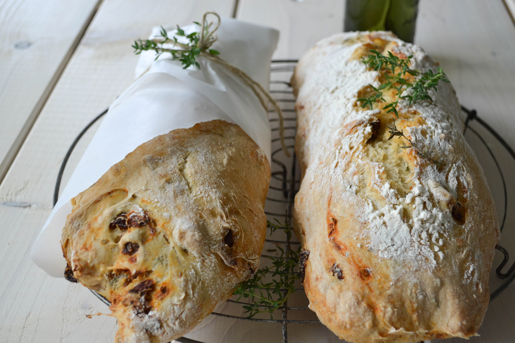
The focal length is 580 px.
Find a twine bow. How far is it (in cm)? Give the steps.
Pixel: (216, 58)
Endpoints: (165, 32), (290, 155)
Size in pixels = √((290 − 165)² + (155 − 32)²) = 175 px
Real size ≈ 15.1 cm
Depth = focal length × real size ÷ size in pixels = 580 × 15.1 ÷ 175 = 50.0 cm
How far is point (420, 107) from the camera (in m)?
0.427
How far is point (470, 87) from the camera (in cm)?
59.6
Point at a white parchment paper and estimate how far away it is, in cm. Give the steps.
Pixel: (169, 112)
Endpoints: (31, 252), (276, 30)
Size in pixels = √((276 − 31)² + (252 − 30)²) = 331 px
Real size ≈ 25.7 cm
Depth = focal length × real size ÷ size in pixels = 580 × 25.7 ÷ 331 = 45.0 cm
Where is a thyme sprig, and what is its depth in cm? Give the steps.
Pixel: (274, 285)
Endpoints: (252, 316), (290, 228)
Size in pixels = √((290 − 252)² + (316 − 228)²) = 96 px
Real size ≈ 6.8 cm
Depth = focal length × real size ÷ size in pixels = 580 × 6.8 ÷ 96 = 41.1 cm
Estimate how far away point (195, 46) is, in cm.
47.9
